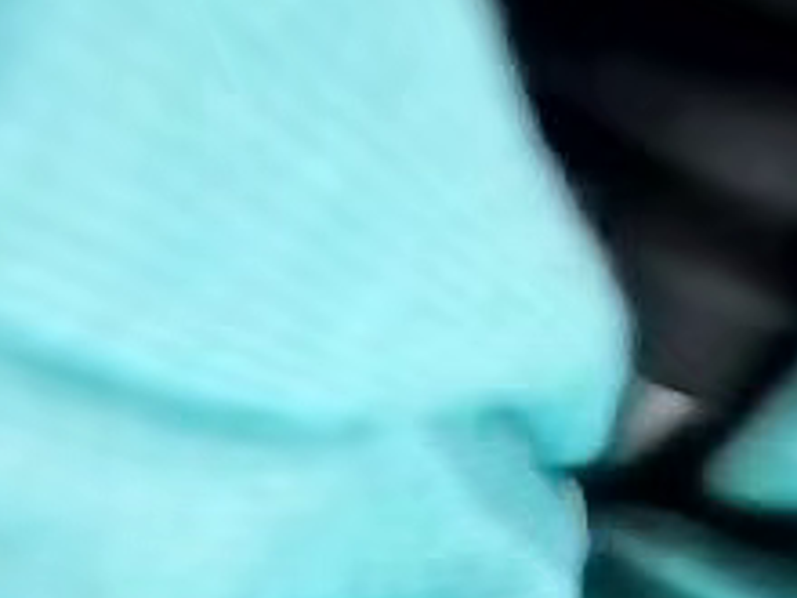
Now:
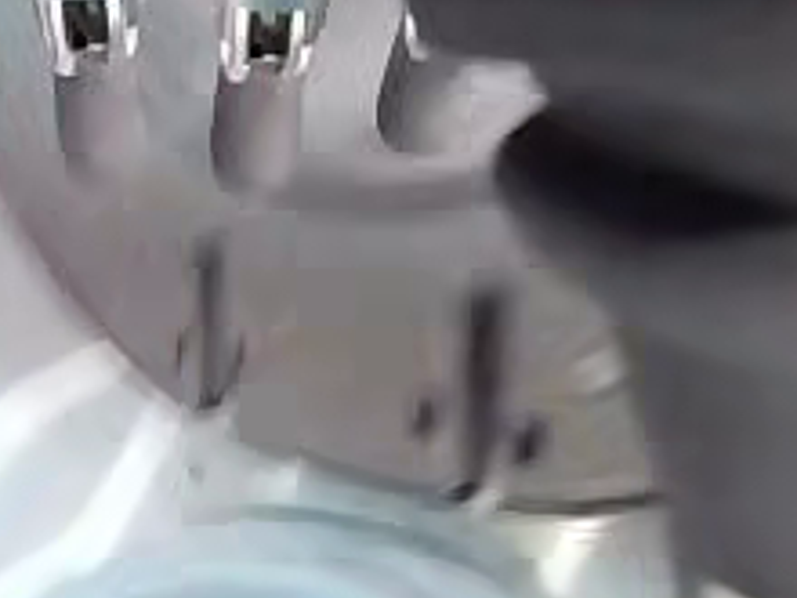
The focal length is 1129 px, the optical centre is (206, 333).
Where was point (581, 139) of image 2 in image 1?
on the gripper
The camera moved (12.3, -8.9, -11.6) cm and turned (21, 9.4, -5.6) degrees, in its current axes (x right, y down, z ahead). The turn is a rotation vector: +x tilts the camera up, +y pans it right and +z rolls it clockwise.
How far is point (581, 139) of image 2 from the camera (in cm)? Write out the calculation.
Same point in image 1: it moves with the camera, so can't triangulate
Depth ≈ 7.3 cm
